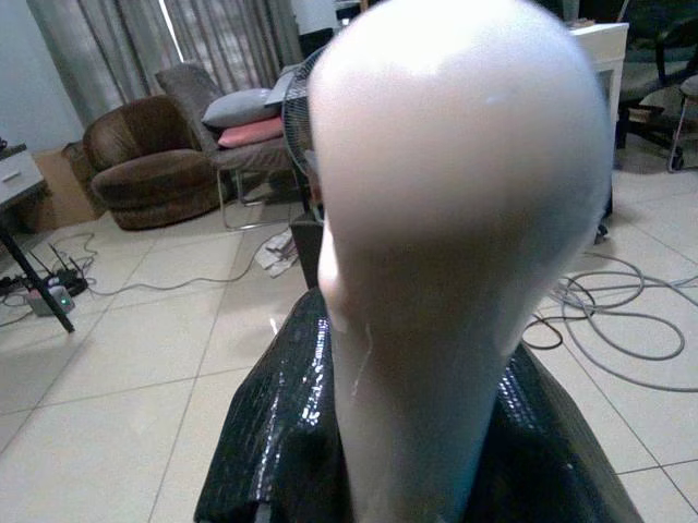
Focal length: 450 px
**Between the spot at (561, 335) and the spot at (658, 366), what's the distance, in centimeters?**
23.1

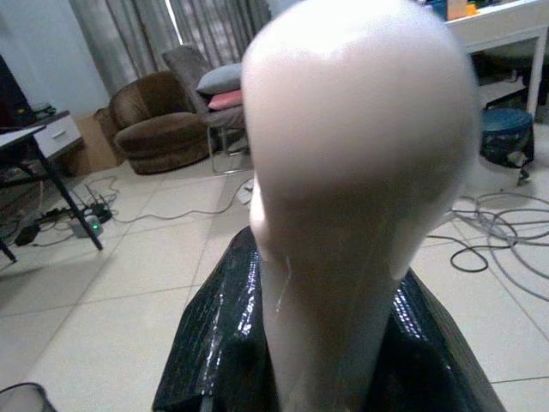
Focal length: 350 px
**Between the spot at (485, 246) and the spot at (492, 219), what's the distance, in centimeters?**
16.6

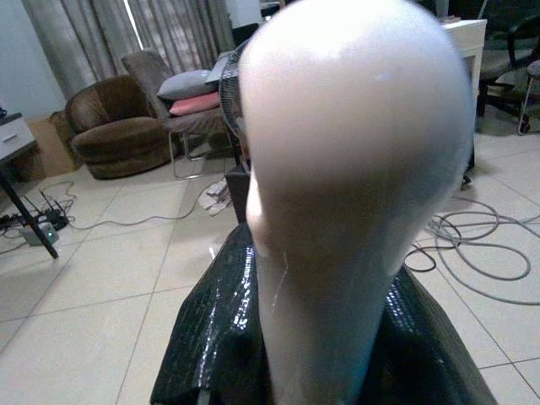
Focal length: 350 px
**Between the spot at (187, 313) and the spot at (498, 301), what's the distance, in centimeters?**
122.5

